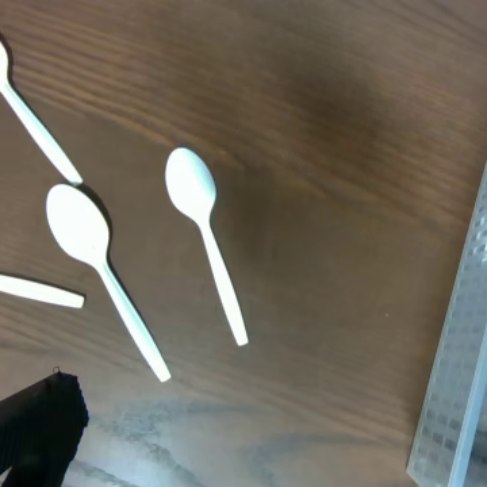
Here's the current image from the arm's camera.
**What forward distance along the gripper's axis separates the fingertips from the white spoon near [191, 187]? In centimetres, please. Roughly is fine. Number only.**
27

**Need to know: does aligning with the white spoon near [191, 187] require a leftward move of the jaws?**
yep

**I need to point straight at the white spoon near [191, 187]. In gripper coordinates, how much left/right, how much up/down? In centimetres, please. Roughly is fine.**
7 to the left, then 4 down

